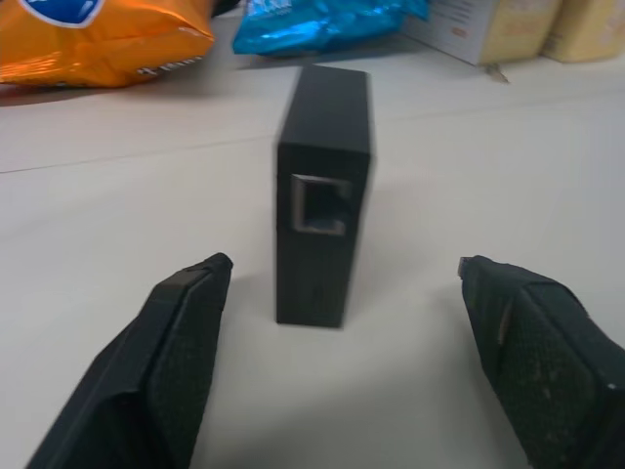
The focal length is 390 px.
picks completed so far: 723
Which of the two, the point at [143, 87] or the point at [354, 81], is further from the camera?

That's the point at [143, 87].

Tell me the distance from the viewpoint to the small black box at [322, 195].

About 0.079 m.

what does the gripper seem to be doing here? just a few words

reaching to grasp the upright block

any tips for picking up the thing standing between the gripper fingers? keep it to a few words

grip its sides gently, don't tip it

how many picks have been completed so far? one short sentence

723 picks have been completed so far.

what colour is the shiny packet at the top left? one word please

orange

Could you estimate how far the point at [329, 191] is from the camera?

Depth: 0.079 m.

